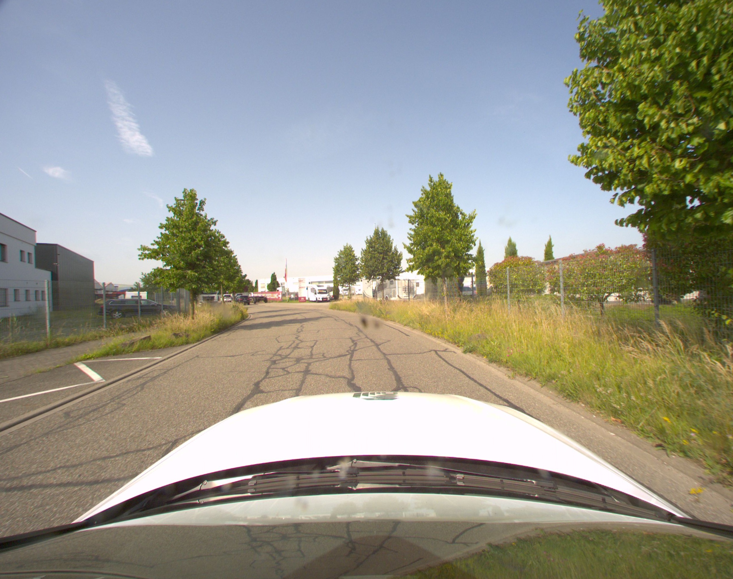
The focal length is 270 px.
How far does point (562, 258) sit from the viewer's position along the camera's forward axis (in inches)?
367

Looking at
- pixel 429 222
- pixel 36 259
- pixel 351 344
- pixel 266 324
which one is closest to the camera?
pixel 351 344

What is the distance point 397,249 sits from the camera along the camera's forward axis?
1853cm

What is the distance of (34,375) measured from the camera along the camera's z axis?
549cm

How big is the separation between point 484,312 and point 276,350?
5.65 meters

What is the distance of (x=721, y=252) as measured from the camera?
5.03 meters

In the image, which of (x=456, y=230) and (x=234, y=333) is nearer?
(x=456, y=230)

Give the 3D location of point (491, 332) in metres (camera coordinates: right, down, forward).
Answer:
(2.86, 1.04, 6.53)

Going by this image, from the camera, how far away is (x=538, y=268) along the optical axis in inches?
459

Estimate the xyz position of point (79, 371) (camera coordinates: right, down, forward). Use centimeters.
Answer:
(-615, 172, 577)

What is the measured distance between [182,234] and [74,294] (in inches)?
165

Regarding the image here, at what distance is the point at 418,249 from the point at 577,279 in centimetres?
502

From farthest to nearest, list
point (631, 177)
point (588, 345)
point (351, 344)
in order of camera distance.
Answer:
point (351, 344) > point (588, 345) > point (631, 177)

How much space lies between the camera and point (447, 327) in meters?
7.55

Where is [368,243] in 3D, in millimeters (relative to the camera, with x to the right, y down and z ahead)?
(-219, -2886, 18240)

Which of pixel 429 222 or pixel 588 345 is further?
pixel 429 222

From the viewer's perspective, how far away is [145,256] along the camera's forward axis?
33.9 ft

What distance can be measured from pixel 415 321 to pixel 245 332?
6.74m

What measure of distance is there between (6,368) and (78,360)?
1.15 m

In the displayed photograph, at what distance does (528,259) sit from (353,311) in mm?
11927

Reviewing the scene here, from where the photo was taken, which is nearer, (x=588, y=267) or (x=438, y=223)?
(x=588, y=267)

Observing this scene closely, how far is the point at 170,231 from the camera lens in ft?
34.1

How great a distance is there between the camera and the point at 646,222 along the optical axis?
9.40ft
